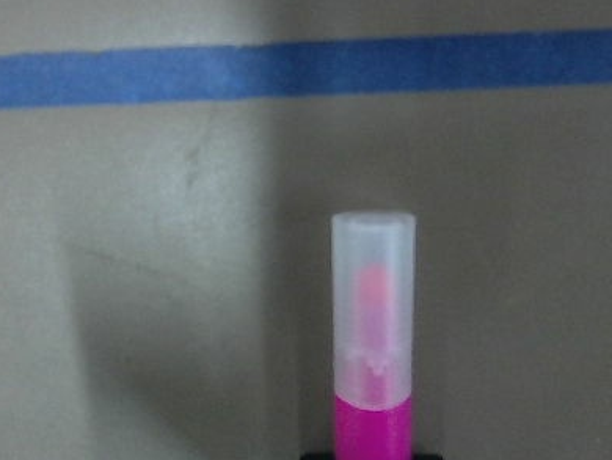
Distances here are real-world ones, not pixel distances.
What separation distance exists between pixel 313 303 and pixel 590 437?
67mm

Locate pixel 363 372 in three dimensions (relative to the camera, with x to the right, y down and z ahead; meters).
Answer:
(0.011, 0.028, 0.140)

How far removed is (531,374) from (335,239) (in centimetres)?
5.2

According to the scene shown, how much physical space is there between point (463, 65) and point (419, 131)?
15 mm

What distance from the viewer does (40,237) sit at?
0.488ft

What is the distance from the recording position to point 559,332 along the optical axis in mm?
149

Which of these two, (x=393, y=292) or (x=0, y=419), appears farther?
(x=0, y=419)

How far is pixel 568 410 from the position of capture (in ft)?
0.503

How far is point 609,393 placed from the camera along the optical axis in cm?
15.2

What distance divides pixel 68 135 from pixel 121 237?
0.023m

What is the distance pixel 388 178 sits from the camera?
14.2 cm

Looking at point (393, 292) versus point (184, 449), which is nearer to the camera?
point (393, 292)

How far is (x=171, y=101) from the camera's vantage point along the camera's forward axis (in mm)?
141

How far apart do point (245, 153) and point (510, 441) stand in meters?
0.083

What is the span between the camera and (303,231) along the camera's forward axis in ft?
0.476

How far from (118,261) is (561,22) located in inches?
3.87

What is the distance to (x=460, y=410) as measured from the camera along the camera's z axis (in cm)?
15.3

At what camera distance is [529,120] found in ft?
0.458

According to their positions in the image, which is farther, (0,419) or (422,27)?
(0,419)

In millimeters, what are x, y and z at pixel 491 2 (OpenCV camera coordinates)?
(35, -42, 135)

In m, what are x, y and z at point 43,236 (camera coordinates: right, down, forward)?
(-0.053, 0.001, 0.149)
